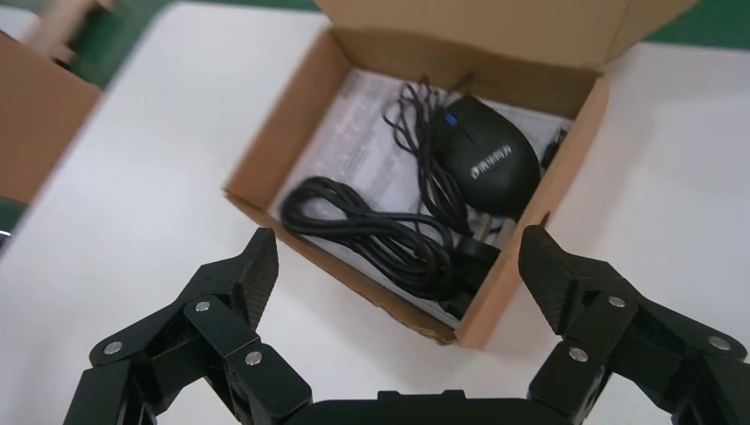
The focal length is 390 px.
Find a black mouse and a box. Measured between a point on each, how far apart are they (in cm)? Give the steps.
Black mouse: pixel (488, 157), depth ≈ 23.6 cm
Box: pixel (535, 46), depth ≈ 22.5 cm
Difference across the image ≈ 6.8 cm
Depth difference = 23.6 − 22.5 = 1.1 cm
Straight-line distance = √(difference across the image² + depth difference²) = √(6.8² + 1.1²) = 6.9 cm
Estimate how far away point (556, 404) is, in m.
0.068
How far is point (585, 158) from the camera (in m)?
0.245
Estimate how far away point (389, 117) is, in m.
0.326
